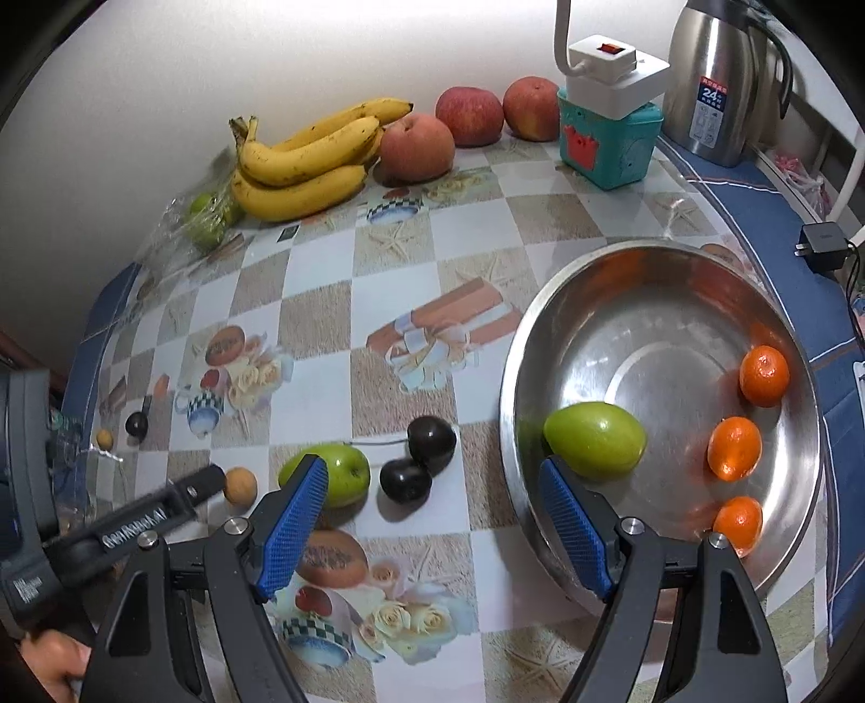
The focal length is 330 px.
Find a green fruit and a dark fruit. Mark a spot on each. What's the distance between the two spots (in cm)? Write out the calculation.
Green fruit: pixel (599, 438), depth ≈ 13.7 cm
Dark fruit: pixel (431, 435), depth ≈ 16.8 cm
Gap in the image plane ≈ 7.8 cm
Depth gap = 16.8 - 13.7 = 3.1 cm
Total distance = √(gap in the image plane² + depth gap²) = √(7.8² + 3.1²) = 8.4 cm
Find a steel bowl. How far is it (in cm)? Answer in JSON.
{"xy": [650, 328], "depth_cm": 18.2}
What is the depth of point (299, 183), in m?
0.279
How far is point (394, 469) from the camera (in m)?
0.165
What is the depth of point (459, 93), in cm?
25.5
